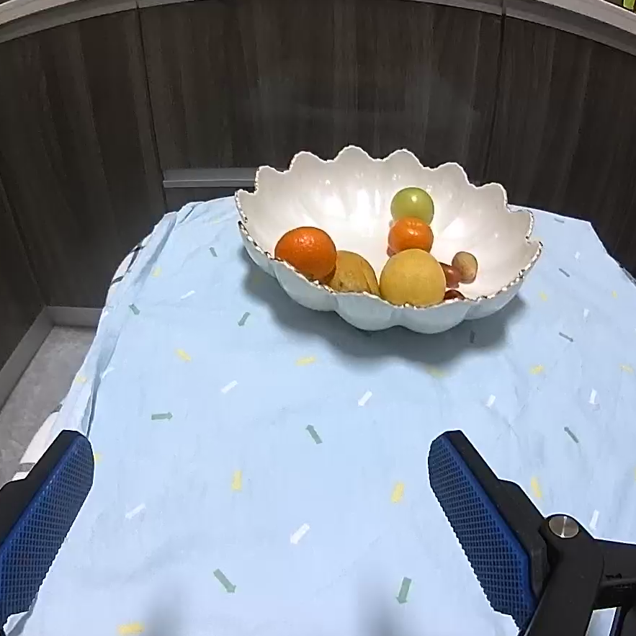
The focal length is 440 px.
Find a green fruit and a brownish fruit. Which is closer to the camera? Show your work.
Green fruit: pixel (411, 203), depth ≈ 43.0 cm
Brownish fruit: pixel (353, 271), depth ≈ 34.2 cm
Compare the depths: 34.2 < 43.0
Answer: brownish fruit
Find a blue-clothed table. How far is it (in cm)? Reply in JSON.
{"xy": [266, 471], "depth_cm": 25.9}
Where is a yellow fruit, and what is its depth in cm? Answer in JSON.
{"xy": [411, 276], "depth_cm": 32.2}
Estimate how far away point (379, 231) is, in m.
0.464
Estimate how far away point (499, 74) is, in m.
0.570
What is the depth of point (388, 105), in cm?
64.5
